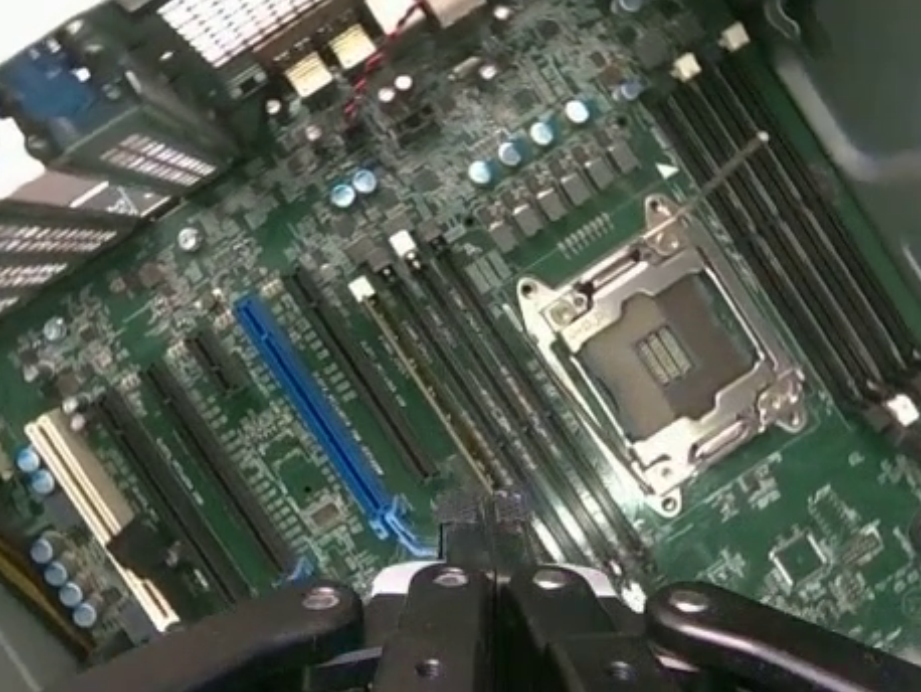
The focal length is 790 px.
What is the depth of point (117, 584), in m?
0.289
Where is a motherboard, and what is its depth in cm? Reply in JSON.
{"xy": [558, 266], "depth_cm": 29.1}
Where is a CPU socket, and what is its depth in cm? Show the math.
Pixel: (678, 371)
Endpoints: (602, 259), (731, 449)
Apparent span = √((731 - 602)² + (449 - 259)²) = 230 px
True span ≈ 8.4 cm
Depth = focal length · true span / apparent span = 790 · 8.4 / 230 = 28.9 cm
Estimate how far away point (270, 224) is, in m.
0.289
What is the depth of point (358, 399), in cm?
29.0
